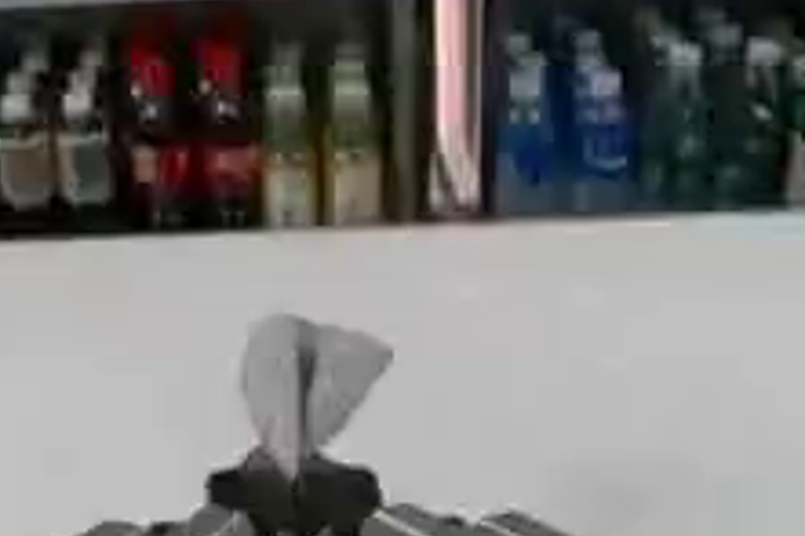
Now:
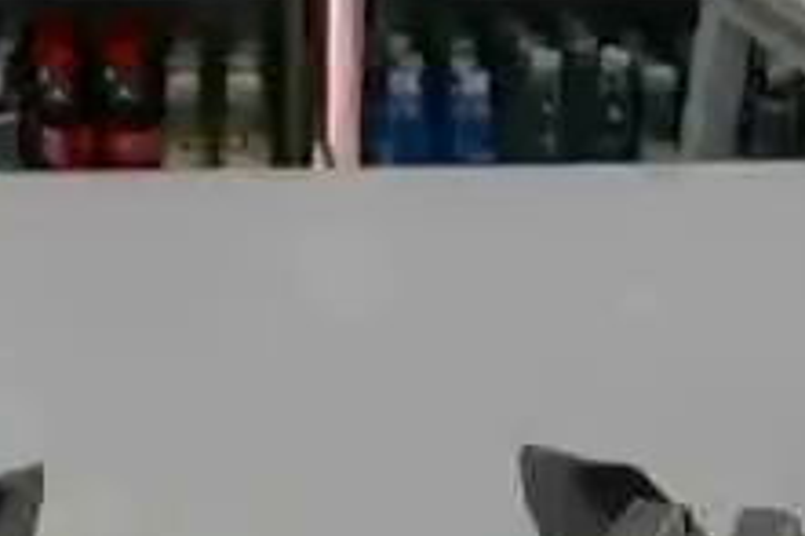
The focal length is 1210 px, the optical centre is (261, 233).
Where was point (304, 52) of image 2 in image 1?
[415, 57]
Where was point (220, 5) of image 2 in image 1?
[323, 8]
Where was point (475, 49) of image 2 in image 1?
[602, 46]
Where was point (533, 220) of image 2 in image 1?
[739, 289]
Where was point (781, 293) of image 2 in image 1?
out of view
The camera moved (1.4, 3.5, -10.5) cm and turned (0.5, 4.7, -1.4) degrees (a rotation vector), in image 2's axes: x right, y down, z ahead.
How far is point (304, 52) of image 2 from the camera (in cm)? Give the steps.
Match in image 1: (415, 57)
Lens distortion: small
Without the rotation = (415, 57) rotated by (-0.5, -4.7, 1.4) degrees = (319, 72)
Shift in y = 72 − 52 = 20 px
Pixels from centre = 72 − 233 = -161 px
Depth = (focal length × move down − pixels from centre × move ahead) / shift = (1210 × 3.5 − (-161) × (-10.5)) / 20 = (4235 − 1690.5) / 20 = 2544.5 / 20 = 127.2 cm
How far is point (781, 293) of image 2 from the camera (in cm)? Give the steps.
Match in image 1: out of view, so can't triangulate
Depth by eye ≈ 50.6 cm
